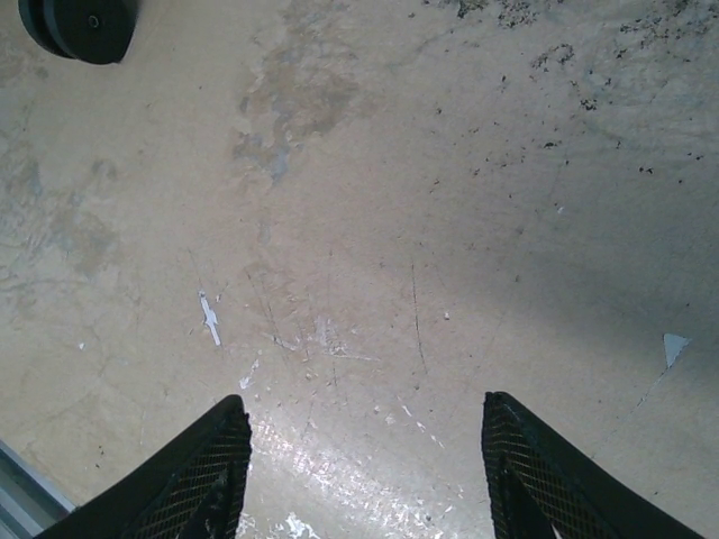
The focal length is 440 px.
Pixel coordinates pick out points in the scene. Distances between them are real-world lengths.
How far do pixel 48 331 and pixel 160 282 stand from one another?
0.11 m

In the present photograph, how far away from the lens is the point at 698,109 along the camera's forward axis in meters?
0.20

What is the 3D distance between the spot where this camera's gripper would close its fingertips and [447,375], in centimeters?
13.1

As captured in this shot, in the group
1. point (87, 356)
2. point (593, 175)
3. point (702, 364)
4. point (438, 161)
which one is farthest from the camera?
point (87, 356)

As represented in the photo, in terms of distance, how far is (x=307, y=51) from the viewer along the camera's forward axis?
0.28m

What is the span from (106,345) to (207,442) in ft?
0.89

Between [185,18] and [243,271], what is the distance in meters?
0.20

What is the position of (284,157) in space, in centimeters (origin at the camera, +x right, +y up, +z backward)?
(-4.6, 6.7, -27.1)

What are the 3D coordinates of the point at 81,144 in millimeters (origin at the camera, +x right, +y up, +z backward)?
(-216, 95, -339)

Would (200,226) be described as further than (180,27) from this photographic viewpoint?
No

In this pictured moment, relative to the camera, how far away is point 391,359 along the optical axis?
229 millimetres

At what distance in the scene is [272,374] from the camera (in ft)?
0.82

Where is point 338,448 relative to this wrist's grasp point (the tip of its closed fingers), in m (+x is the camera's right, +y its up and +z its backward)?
(-0.012, -0.063, -0.135)

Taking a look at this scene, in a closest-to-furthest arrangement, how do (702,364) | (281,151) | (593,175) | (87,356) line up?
(702,364), (593,175), (281,151), (87,356)

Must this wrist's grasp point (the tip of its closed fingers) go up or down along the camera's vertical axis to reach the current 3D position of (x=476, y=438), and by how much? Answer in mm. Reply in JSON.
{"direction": "down", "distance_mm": 49}

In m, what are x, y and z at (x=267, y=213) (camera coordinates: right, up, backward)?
(-0.056, 0.032, -0.269)

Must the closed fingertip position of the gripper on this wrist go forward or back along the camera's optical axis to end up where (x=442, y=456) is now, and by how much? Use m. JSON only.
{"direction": "forward", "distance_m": 0.117}

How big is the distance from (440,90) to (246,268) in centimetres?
15.3

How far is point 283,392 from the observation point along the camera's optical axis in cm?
24.7

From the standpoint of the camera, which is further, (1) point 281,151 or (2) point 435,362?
(1) point 281,151

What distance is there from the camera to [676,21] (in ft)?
0.68

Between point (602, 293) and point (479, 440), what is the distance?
8.9 centimetres

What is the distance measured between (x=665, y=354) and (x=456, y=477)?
0.355ft

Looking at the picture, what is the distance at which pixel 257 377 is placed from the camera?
25.4 centimetres

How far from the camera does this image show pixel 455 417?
213 millimetres

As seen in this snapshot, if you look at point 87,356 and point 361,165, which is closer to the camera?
point 361,165

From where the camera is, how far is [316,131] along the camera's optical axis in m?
0.27
